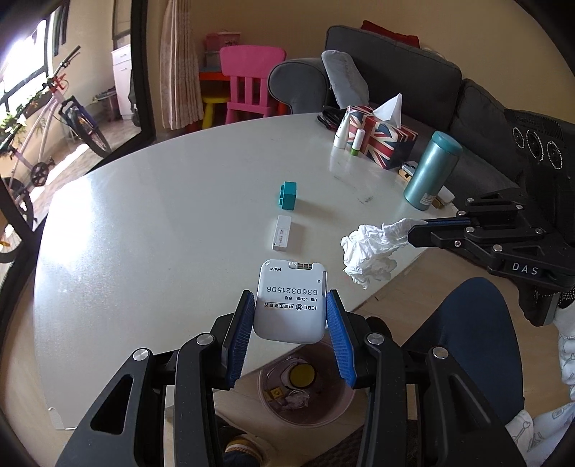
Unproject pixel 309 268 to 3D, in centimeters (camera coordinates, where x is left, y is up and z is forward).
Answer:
(-1.1, -1.5, 12.9)

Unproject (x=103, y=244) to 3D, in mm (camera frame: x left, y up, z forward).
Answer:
(296, -1, 258)

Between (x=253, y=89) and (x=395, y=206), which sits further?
(x=253, y=89)

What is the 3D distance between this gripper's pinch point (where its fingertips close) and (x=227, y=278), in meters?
0.150

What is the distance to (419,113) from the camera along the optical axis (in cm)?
92.2

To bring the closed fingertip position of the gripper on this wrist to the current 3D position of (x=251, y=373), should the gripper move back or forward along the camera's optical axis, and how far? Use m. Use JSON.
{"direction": "forward", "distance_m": 0.070}

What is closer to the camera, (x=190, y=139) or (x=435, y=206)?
(x=435, y=206)

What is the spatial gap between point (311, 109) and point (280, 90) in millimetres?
140

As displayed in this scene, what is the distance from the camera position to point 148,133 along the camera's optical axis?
1.177 m

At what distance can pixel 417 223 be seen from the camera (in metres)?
0.151

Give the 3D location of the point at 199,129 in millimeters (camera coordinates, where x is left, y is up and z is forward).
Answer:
(659, 824, 1348)

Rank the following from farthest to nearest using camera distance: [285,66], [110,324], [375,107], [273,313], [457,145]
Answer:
1. [375,107]
2. [285,66]
3. [457,145]
4. [110,324]
5. [273,313]

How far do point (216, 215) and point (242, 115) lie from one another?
1194 mm

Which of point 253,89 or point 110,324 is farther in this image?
point 253,89

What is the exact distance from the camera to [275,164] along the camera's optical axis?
417 millimetres

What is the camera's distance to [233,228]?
30.7 centimetres

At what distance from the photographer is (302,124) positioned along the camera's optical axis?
22.13 inches

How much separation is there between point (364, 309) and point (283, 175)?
0.568m

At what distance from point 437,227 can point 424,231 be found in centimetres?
1.0

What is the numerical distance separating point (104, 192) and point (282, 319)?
1.498ft

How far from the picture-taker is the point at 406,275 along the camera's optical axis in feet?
2.775

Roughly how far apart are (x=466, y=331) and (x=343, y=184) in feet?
1.101

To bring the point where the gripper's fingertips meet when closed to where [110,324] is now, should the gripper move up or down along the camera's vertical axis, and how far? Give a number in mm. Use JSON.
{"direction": "down", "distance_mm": 66}

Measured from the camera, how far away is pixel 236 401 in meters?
0.504

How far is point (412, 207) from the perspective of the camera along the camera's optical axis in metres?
0.395

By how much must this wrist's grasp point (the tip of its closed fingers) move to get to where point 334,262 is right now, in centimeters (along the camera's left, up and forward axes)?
(-6.0, 1.0, 16.3)

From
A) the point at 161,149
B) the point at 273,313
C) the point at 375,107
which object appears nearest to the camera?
the point at 273,313
